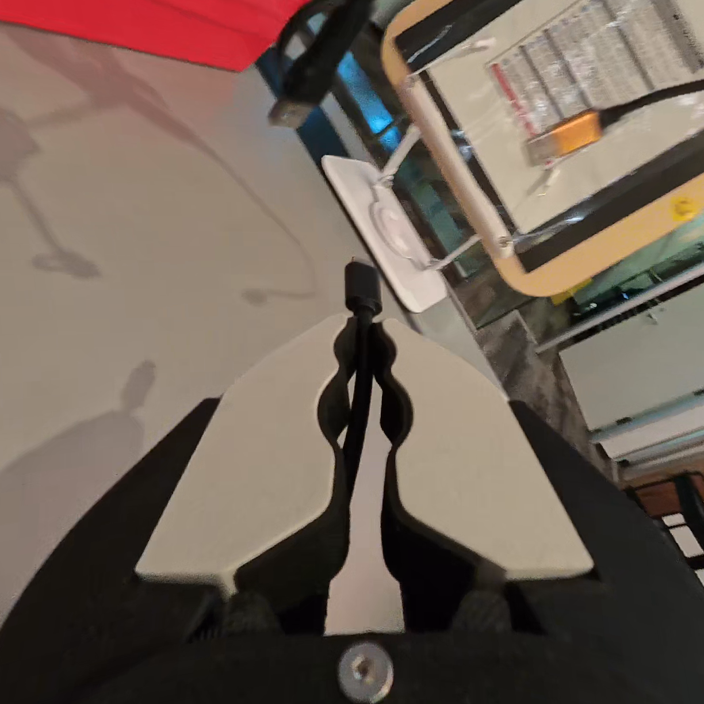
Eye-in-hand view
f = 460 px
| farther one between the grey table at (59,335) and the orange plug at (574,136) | orange plug |
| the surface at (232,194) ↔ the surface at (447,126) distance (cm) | 24.2 |
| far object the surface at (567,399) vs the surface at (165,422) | surface at (567,399) |
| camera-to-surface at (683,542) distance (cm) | 358.6 |
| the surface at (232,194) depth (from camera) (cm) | 39.8 |
